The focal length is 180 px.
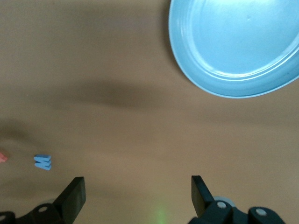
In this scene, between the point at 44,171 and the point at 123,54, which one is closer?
the point at 123,54

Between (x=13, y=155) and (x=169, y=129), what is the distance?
0.336m

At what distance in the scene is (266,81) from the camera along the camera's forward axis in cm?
24.7

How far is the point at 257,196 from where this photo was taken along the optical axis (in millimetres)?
400

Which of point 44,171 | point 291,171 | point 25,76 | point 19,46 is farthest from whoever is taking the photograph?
point 44,171

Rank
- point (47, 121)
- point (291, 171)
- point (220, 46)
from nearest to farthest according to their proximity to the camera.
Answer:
point (220, 46), point (47, 121), point (291, 171)

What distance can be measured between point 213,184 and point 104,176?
0.784ft

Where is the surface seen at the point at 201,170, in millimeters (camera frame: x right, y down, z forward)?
(105, 118, 368)

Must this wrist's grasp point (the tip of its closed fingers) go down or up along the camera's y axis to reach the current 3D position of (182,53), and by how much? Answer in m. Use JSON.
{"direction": "up", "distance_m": 0.137}

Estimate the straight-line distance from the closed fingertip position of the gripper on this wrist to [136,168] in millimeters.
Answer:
223

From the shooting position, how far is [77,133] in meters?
0.336

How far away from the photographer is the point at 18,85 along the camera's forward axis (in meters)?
0.291

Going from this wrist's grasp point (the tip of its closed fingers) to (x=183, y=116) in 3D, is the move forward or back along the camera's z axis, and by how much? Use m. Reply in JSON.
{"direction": "forward", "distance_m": 0.139}

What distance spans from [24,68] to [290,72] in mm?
381

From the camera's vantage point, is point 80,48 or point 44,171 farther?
point 44,171

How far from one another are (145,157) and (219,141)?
14.3 cm

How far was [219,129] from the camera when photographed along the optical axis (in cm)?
31.1

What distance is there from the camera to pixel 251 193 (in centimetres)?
39.5

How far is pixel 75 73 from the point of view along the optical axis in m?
0.274

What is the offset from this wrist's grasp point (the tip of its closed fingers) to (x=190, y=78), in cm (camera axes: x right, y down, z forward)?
(6.3, -10.5, 7.4)

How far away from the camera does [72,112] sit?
0.312m

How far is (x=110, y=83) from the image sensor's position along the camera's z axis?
0.280 metres

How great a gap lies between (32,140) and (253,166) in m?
0.438

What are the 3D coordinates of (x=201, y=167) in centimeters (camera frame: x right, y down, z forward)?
(10.3, 11.0, 36.2)

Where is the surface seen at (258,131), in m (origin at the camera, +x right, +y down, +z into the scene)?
(0.186, 0.033, 0.309)

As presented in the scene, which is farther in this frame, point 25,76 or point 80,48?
point 25,76

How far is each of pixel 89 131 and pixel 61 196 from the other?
0.223 m
